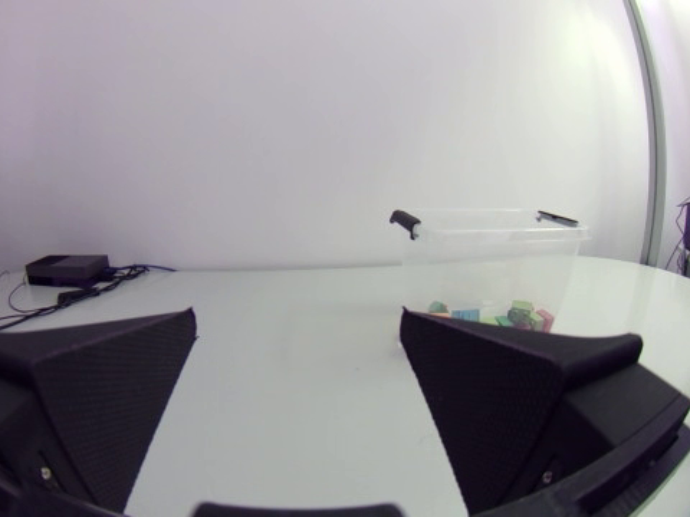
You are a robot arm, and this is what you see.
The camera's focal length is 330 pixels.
Pixel (140, 359) closer than pixel (186, 16)?
A: No
B: Yes
=> B
Can you tell how far pixel (239, 471) is from the camera?
A: 11.5 centimetres
B: 5.7 centimetres
C: 23.4 centimetres
=> C
distance from pixel (140, 359) to the container @ (490, 266)?
A: 85.7 centimetres
B: 126.3 centimetres
C: 58.2 centimetres
D: 39.5 centimetres
=> D
Verify: pixel (305, 335) has smaller depth from the camera than the container @ (490, 266).
A: Yes
B: No
=> B
How far does the camera sit from pixel (447, 468)?
A: 57.3 centimetres
B: 37.2 centimetres
C: 24.2 centimetres
=> C
closer one? pixel (61, 322) / pixel (148, 279)
A: pixel (61, 322)
B: pixel (148, 279)
=> A
How far off is pixel (305, 335) from pixel (186, 16)?
A: 7.9 centimetres
B: 37.2 centimetres
C: 80.8 centimetres
D: 17.1 centimetres
=> C
